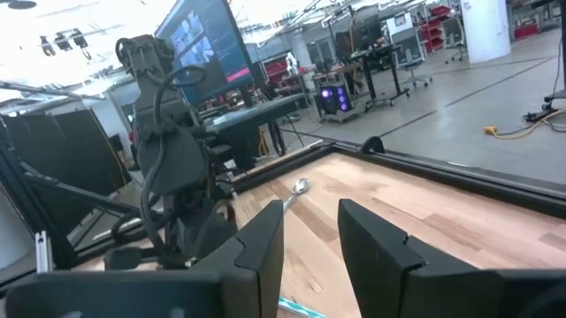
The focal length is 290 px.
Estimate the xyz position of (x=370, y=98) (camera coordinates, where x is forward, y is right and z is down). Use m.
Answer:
(5.013, 1.524, -1.088)

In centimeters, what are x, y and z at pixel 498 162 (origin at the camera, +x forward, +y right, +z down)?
(210.1, 158.7, 1.8)

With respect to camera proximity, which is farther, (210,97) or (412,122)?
(412,122)

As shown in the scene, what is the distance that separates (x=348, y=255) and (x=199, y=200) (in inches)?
10.88

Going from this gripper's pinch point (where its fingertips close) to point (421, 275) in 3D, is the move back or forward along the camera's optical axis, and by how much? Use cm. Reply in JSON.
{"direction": "back", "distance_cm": 5.4}

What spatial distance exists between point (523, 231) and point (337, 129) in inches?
165.60

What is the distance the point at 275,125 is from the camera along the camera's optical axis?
1657mm

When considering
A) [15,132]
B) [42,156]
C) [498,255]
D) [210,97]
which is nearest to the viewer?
[498,255]

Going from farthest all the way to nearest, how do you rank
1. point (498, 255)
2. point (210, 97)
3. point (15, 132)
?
point (15, 132)
point (210, 97)
point (498, 255)

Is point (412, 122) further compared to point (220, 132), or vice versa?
point (412, 122)

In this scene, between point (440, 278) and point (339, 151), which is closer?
point (440, 278)

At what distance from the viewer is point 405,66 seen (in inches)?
204.50

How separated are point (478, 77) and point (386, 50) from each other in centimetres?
153.4

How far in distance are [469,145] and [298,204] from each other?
2.54 metres

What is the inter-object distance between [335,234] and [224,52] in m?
0.90

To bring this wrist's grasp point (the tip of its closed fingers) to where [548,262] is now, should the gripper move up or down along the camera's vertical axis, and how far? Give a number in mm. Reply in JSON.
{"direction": "down", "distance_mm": 82}

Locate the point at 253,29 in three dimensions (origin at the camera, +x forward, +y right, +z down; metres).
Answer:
(4.945, -0.529, -2.270)

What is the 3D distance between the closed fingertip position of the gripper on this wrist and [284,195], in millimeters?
550

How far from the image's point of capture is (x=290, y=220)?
1.764ft

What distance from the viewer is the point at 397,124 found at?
367.2 cm

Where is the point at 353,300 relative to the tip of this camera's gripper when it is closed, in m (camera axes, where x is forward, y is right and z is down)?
(0.208, 0.066, 0.137)

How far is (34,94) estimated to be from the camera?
166.51 inches

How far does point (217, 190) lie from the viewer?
0.76 meters

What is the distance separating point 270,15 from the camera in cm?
495.2

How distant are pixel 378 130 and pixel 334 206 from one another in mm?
3431

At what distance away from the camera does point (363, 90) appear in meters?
5.21

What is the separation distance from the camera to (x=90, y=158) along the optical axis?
4253 mm
